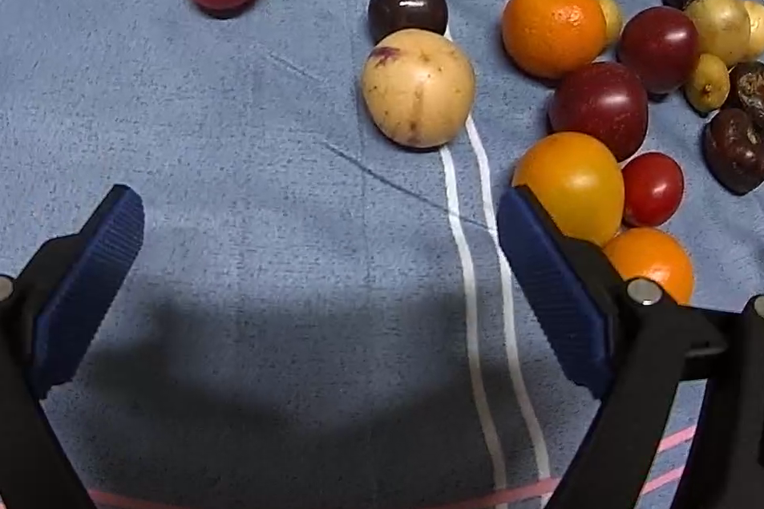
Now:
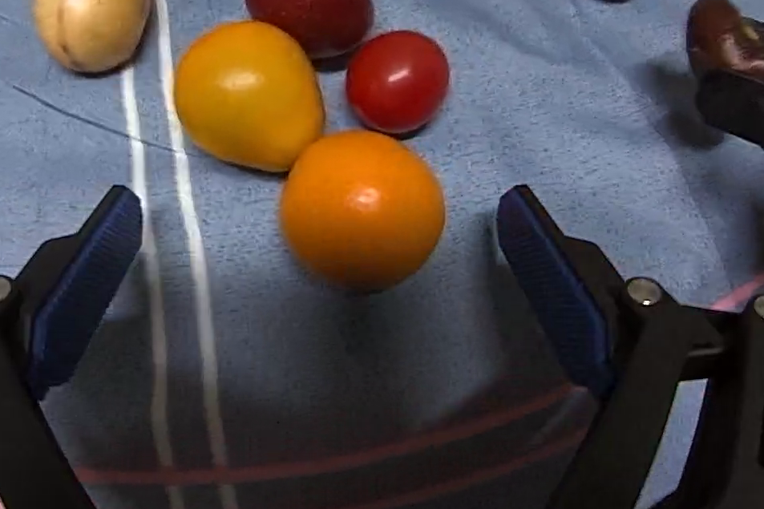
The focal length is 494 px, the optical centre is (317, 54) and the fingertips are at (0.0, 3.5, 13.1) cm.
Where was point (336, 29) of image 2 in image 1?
[624, 146]
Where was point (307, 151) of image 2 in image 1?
[616, 240]
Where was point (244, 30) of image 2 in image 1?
[585, 141]
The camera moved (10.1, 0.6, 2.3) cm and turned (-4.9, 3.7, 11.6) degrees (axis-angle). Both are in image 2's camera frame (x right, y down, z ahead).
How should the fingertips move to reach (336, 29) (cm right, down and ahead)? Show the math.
Match in image 1: (624, 146)
Lens distortion: too large to triangulate
Estimated depth ≈ 13.8 cm
Right of the camera = (x - centre x) × depth / focal length = (336 - 317) × 13.8 / 494 = 0.5 cm
Down from the camera = (y - centre y) × depth / focal length = (29 - 54) × 13.8 / 494 = -0.7 cm
From the fingertips = (right, down, depth) - fingertips = (0.5, -0.7, 13.8) - (0.0, 3.5, 13.1) = (0.5, -4.2, 0.7) cm
Between the fingers? no
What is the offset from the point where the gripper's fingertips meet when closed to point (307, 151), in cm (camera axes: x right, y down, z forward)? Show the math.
Match in image 1: (616, 240)
Lens distortion: too large to triangulate
Estimated depth ≈ 11.1 cm
Right of the camera = (x - centre x) × depth / focal length = (307 - 317) × 11.1 / 494 = -0.2 cm
Down from the camera = (y - centre y) × depth / focal length = (151 - 54) × 11.1 / 494 = 2.2 cm
From the fingertips = (right, down, depth) - fingertips = (-0.2, 2.2, 11.1) - (0.0, 3.5, 13.1) = (-0.2, -1.3, -2.0) cm
Between the fingers? maybe
